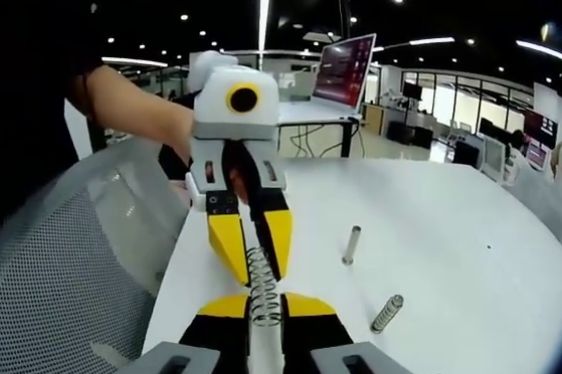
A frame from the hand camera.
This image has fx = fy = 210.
Operator: What's the z-distance of the spring seen at 264,297 from the camera, in cm? Digits only.
Robot: 11.8
Operator: Quick check: width of the spring seen at 264,297, in cm? Digits only.
Robot: 1.5
